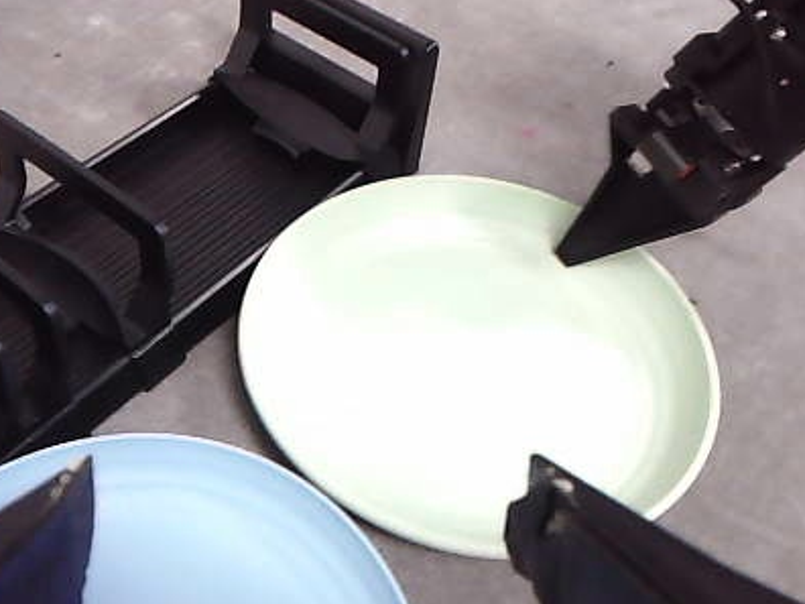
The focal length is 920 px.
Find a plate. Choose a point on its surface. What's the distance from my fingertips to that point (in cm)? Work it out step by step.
Where the fingertips would meet: at (309, 488), depth ~ 13.3 cm
Plate: at (423, 350), depth ~ 40.8 cm
Forward = object depth - fingertip depth = 40.8 - 13.3 = 27.5 cm
Right of the fingertips ~ 5.0 cm
Down from the fingertips ~ -0.5 cm
Distance = sqrt(forward**2 + right**2 + down**2) = sqrt(27.5**2 + 5.0**2 + (-0.5)**2) = 28.0 cm
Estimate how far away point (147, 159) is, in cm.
47.2
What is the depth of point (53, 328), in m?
0.340
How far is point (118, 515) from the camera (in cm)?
35.5
